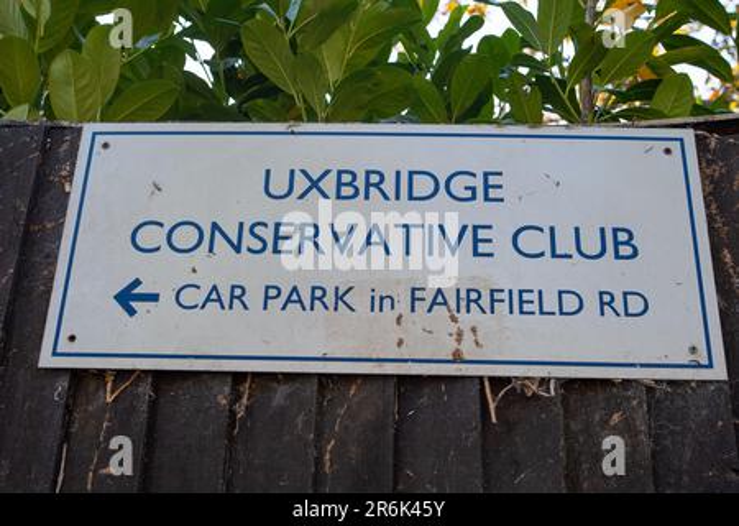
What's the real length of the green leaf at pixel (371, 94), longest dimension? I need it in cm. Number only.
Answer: 12
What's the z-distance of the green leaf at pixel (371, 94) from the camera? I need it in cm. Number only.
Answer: 167
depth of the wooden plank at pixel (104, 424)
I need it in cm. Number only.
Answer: 140
